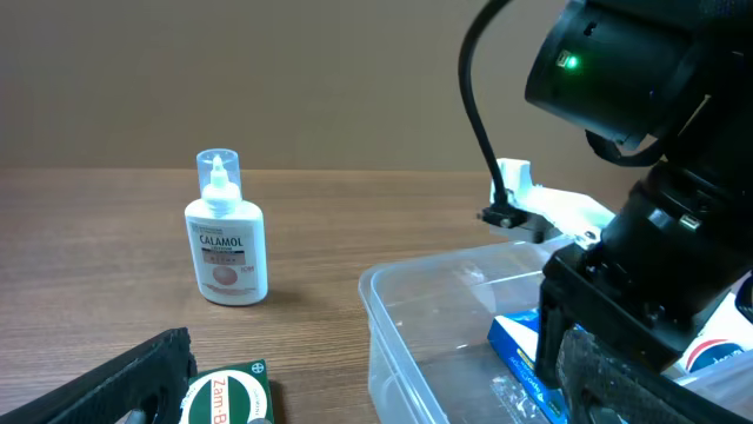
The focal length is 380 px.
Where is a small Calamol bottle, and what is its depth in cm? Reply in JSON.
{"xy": [224, 218], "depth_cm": 29.4}
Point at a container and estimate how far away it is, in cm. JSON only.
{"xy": [435, 298], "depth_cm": 29.1}
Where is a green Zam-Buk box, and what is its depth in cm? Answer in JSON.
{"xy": [226, 399], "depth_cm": 23.6}
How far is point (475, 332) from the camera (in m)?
0.33
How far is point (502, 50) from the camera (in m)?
0.58
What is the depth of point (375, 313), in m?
0.22
